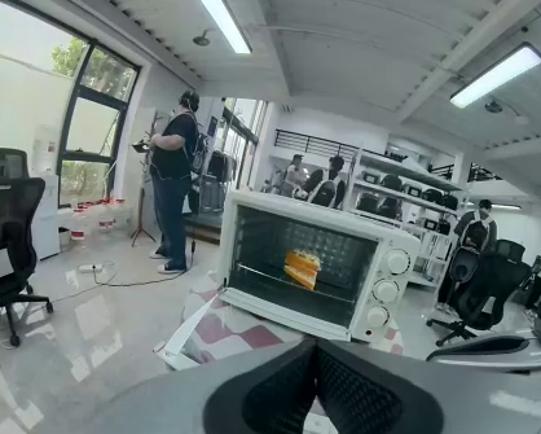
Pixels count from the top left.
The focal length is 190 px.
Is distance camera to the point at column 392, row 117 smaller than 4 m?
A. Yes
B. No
A
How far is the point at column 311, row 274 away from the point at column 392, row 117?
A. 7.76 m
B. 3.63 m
B
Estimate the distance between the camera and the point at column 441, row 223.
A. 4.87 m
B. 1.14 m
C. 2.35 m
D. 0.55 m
C
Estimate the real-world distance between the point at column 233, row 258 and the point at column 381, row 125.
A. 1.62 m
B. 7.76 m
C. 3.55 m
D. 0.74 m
C
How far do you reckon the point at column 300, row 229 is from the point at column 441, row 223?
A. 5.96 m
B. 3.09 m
B
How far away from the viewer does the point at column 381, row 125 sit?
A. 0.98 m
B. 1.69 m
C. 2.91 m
C
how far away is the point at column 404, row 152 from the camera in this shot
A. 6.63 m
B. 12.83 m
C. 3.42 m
C
